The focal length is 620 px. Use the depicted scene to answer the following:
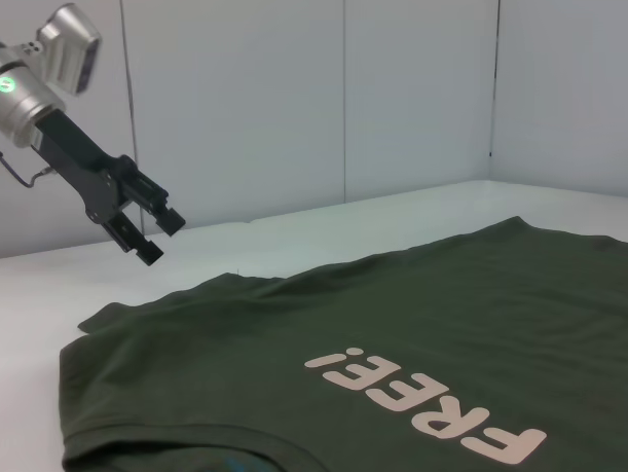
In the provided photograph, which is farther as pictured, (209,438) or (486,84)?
(486,84)

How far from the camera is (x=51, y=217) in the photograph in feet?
2.766

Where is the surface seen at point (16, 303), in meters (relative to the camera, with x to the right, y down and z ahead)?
(-0.294, 0.067, 0.625)

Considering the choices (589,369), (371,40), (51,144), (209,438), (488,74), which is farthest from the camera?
(488,74)

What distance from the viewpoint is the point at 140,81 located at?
87.6 cm

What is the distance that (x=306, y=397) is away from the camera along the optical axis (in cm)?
41.9

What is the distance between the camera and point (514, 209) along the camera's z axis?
3.410ft

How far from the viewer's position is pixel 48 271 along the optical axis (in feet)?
2.407

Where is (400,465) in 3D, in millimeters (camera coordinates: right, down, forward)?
(47, 125, 343)

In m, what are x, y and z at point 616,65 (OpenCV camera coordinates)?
(0.534, -0.302, 1.110)

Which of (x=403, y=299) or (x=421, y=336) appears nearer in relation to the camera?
(x=421, y=336)

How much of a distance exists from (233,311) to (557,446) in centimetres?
29.6

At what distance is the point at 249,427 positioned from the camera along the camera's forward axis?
382 mm

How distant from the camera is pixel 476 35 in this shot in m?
1.266

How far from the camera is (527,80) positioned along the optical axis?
1264 millimetres

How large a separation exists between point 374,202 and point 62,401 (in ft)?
2.565

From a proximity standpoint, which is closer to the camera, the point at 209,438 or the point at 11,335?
the point at 209,438

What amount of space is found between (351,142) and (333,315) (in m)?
0.614

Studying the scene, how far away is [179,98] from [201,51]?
0.076 m

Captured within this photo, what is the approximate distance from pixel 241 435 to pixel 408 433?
10.0 cm

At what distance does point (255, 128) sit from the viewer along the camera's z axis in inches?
39.42

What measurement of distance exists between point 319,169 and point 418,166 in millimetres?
251

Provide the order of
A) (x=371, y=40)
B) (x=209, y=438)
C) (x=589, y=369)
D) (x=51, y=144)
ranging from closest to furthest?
1. (x=209, y=438)
2. (x=589, y=369)
3. (x=51, y=144)
4. (x=371, y=40)
